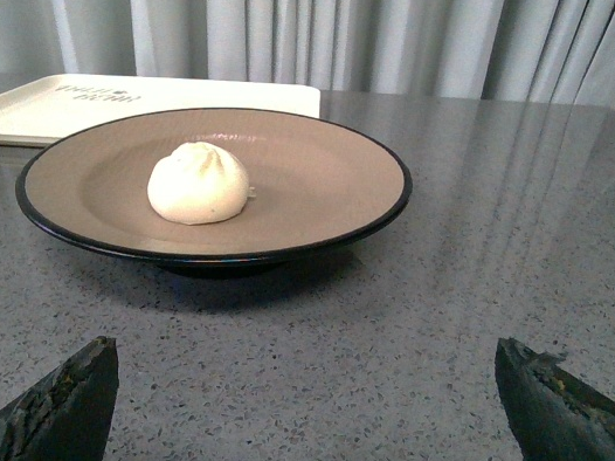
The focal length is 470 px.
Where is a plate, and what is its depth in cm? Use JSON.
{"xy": [330, 185], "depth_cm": 29.7}
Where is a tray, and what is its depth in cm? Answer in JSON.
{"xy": [49, 109], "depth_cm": 55.5}
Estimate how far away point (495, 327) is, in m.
0.227
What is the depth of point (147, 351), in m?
0.206
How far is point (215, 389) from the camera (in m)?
0.188
